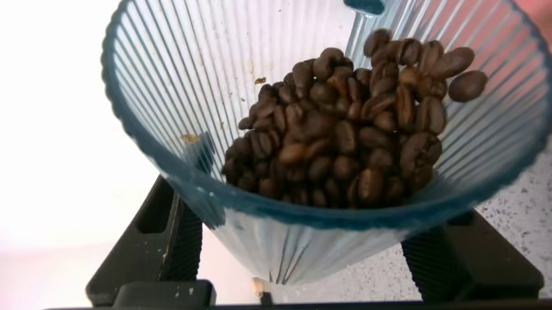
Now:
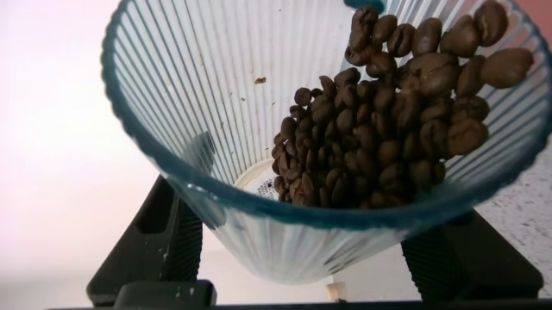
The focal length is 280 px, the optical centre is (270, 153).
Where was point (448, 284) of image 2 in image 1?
on the gripper
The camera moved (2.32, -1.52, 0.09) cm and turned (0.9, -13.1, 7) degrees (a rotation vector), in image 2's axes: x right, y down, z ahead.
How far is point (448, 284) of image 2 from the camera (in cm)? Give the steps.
Same point in image 1: it moves with the camera, so can't triangulate
Estimated depth ≈ 7.5 cm
